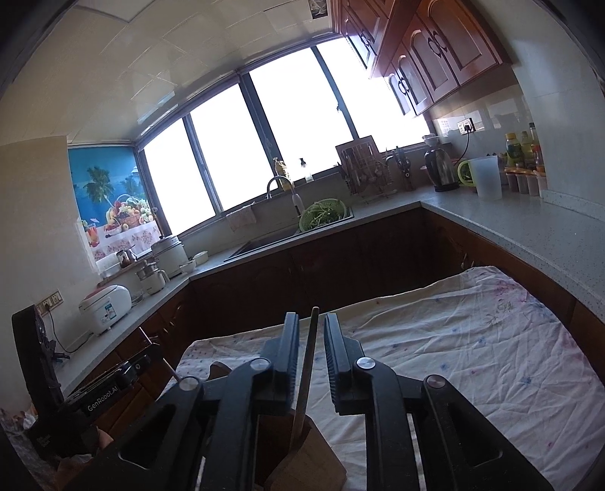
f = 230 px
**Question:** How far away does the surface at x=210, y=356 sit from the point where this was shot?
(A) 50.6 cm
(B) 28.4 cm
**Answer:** A

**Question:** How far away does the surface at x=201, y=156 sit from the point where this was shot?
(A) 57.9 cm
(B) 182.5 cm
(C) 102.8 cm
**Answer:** B

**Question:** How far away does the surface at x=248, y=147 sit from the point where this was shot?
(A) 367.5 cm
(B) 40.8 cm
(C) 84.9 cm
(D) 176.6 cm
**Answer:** D

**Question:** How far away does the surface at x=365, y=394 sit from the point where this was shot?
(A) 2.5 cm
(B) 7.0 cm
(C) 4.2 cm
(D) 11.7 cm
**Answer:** B

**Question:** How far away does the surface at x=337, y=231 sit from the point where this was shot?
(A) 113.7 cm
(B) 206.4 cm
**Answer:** A

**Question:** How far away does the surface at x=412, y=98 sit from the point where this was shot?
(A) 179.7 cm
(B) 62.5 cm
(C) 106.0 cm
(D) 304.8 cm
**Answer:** C

